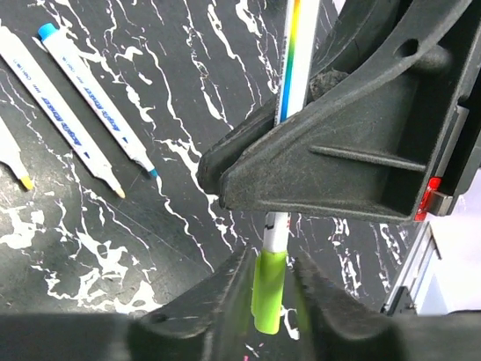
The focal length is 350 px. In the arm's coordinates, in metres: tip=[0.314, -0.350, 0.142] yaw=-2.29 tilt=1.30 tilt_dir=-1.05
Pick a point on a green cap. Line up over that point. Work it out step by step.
Green cap: pixel (269, 303)
Going straight down, the gripper lands at: (128, 274)
Gap right in the image ≈ -0.001 m
Gap up in the image ≈ -0.019 m
Image right, in the arm's axes = (cos(yaw), sin(yaw)) = (cos(-2.29), sin(-2.29)) = (-0.659, -0.752)
Image up, in the arm's axes = (-sin(yaw), cos(yaw)) = (0.752, -0.659)
Move = gap right · image right + gap up · image up = -0.001 · (-0.659, -0.752) + (-0.019) · (0.752, -0.659) = (-0.014, 0.013) m
Goal = tip + move = (0.314, -0.350) + (-0.014, 0.013) = (0.300, -0.337) m
Length of the move = √((-0.014)² + 0.013²) = 0.019 m
Already lined up (within 0.02 m)? 0.019 < 0.02, so yes
